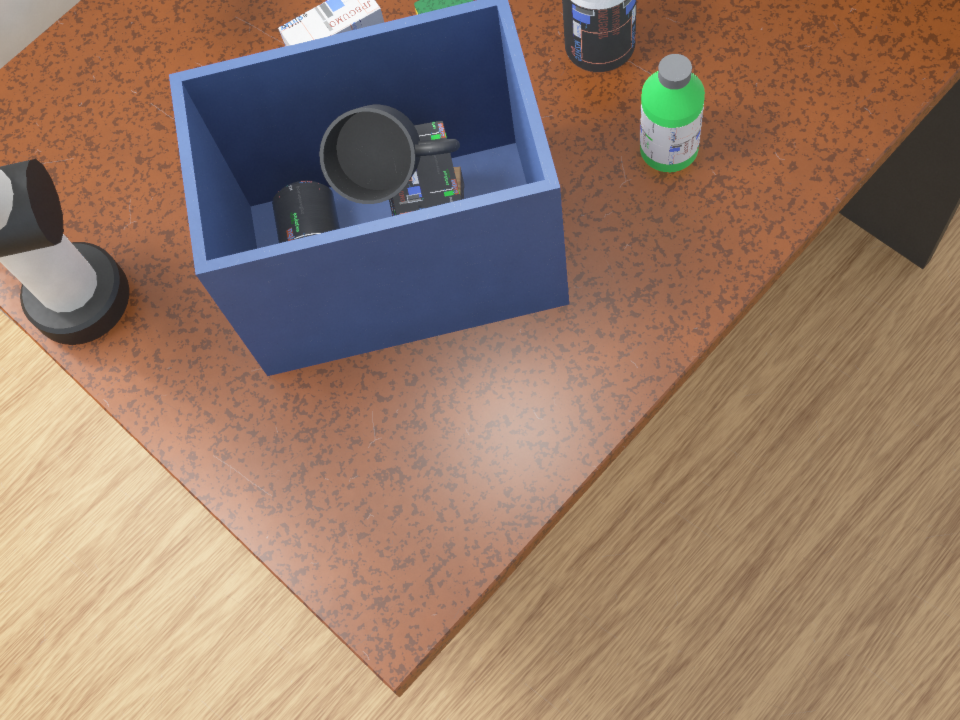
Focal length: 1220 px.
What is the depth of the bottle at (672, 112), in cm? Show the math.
Real size ≈ 5.7 cm
Edges: (641, 110), (702, 115)
Size in pixels = √((702 − 641)² + (115 − 110)²) = 61 px
Distance = focal length × real size / size in pixels = 1220 × 5.7 / 61 = 114.0 cm
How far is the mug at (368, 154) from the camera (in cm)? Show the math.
Real size ≈ 8.7 cm
Edges: (329, 184), (412, 123)
Size in pixels = √((412 − 329)² + (184 − 123)²) = 103 px
Distance = focal length × real size / size in pixels = 1220 × 8.7 / 103 = 103.0 cm
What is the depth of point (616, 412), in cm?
112.7
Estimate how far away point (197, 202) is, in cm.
100.1
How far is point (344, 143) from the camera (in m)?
1.098
